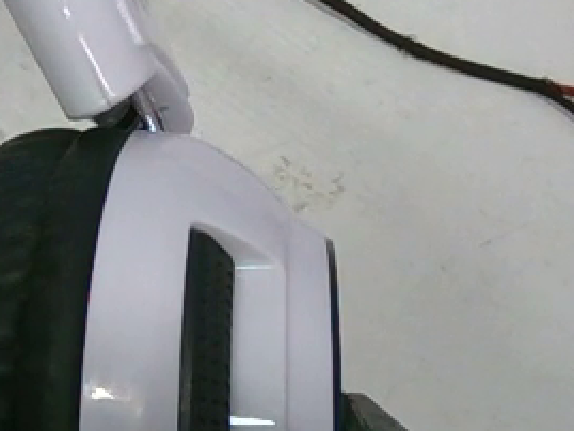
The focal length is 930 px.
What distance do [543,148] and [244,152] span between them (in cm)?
11.1

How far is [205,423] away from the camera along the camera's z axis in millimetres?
108

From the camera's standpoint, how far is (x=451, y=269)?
34.0 centimetres

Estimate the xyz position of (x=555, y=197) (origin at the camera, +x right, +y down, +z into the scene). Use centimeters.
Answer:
(9.8, -0.6, 35.2)

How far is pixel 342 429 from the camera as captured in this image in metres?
0.118

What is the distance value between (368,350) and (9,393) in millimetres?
231

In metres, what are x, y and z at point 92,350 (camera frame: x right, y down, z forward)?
(-0.023, 0.016, 0.107)

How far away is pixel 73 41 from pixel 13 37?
22.5 cm

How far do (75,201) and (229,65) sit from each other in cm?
23.4

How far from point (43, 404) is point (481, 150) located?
0.888 feet

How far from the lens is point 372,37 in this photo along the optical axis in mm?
357

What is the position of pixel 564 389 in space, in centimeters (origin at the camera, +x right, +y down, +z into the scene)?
(9.8, 6.2, 33.6)

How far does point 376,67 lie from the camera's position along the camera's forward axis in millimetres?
354

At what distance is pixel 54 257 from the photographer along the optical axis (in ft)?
0.373

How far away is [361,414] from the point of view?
4.85 inches

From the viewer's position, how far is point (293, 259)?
0.414 ft

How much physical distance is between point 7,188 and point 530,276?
0.833 ft

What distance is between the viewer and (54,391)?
0.105 metres
